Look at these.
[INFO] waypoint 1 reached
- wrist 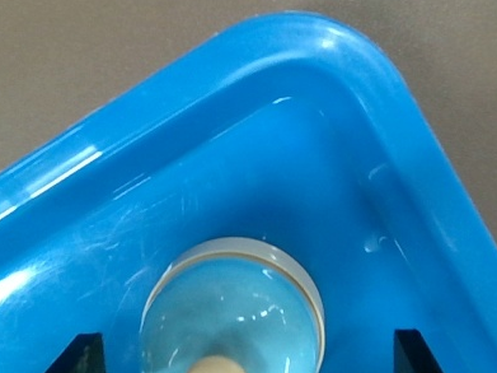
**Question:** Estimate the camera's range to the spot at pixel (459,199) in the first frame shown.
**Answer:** Approx. 139 mm

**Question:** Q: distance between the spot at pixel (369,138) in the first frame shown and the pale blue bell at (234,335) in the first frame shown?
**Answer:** Approx. 70 mm

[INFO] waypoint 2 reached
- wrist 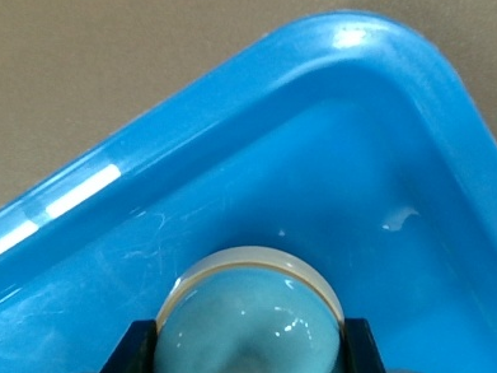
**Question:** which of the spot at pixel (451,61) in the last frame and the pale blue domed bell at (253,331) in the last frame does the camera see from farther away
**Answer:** The spot at pixel (451,61) in the last frame

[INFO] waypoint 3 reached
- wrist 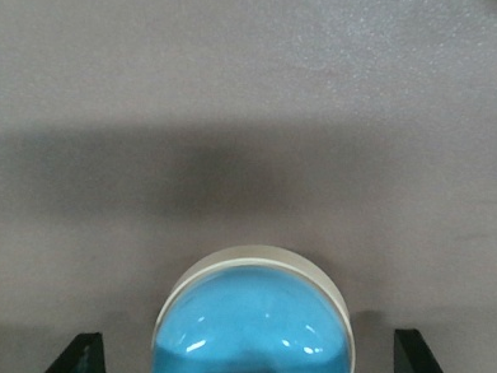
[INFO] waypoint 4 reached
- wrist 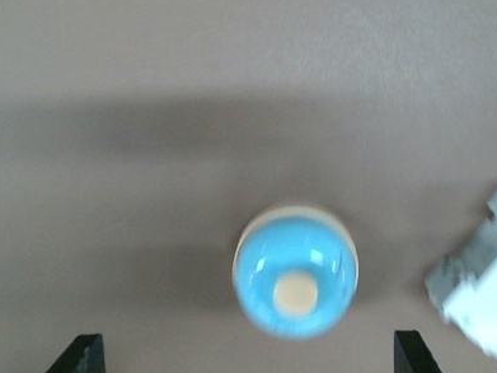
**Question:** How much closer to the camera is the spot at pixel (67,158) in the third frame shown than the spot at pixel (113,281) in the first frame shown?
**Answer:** 28 mm

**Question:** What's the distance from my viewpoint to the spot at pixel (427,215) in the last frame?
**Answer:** Approx. 250 mm

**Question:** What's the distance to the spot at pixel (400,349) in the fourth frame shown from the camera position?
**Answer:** Approx. 137 mm

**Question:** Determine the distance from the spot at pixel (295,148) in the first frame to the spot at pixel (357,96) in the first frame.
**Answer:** Approx. 38 mm

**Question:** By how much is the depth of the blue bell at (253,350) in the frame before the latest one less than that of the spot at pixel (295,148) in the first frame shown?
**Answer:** 43 mm

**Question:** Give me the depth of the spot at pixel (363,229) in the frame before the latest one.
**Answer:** Approx. 156 mm

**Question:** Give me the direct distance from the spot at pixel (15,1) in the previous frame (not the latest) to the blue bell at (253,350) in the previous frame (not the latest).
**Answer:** Approx. 125 mm

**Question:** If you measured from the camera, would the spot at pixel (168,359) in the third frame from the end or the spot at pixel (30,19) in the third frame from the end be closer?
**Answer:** The spot at pixel (168,359) in the third frame from the end

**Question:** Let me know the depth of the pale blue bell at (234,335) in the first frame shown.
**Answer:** Approx. 147 mm

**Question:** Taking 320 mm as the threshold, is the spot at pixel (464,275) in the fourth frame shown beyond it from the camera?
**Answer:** No

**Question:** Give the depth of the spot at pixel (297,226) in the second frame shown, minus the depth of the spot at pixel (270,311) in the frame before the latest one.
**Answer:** 42 mm

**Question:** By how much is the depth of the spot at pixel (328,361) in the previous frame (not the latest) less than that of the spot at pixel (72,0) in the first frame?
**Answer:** 43 mm

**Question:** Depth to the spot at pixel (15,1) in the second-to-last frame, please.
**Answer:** Approx. 152 mm

